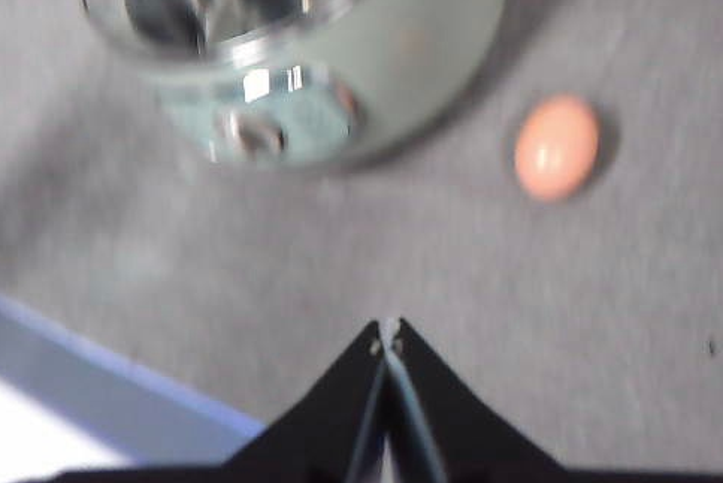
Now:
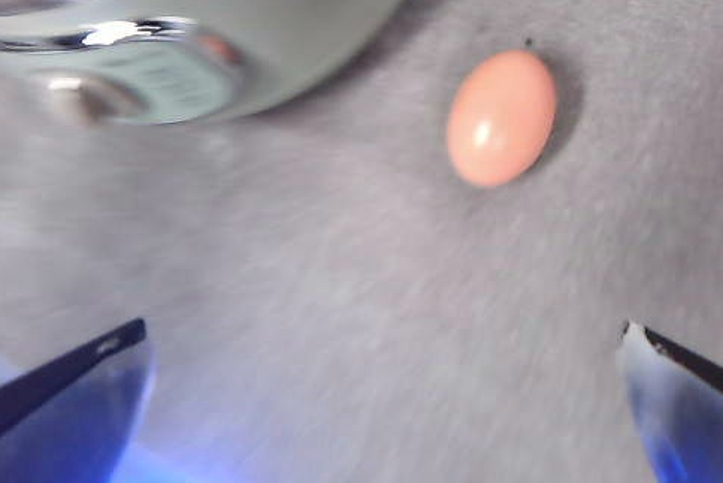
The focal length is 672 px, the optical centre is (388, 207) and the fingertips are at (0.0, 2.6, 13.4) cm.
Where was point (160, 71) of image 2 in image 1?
[301, 111]
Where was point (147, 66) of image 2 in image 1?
[291, 107]
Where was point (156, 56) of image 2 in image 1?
[299, 99]
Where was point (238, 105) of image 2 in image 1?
[353, 147]
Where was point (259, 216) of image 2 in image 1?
[363, 238]
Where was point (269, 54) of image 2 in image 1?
[379, 106]
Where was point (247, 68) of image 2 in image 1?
[362, 116]
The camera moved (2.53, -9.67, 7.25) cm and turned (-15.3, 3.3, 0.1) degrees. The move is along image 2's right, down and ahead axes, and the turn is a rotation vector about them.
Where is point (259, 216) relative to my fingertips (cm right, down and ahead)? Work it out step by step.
In image 1: (363, 238)
Lens distortion: small
Corrected for the turn = (363, 238) rotated by (15.3, -3.3, -0.1) degrees = (323, 56)
Disparity in y = 56 − 216 = -160 px
Pixels from centre = 56 − 207 = -151 px
Depth = (focal length × move down − pixels from centre × move ahead) / disparity = (672 × (-9.67) − (-151) × 7.25) / (-160) = (-6498.24 − (-1094.75)) / (-160) = -5403.49 / (-160) = 33.8 cm
Right of the camera = (x − centre x) × depth / focal length = (259 − 388) × 33.8 / 672 = -6.5 cm
Down from the camera = (y − centre y) × depth / focal length = (216 − 207) × 33.8 / 672 = 0.5 cm
Offset = (right, down, depth) − fingertips = (-6.5, 0.5, 33.8) − (0.0, 2.6, 13.4) = (-6.5, -2.1, 20.4) cm
Is that point where the fingertips would close? no
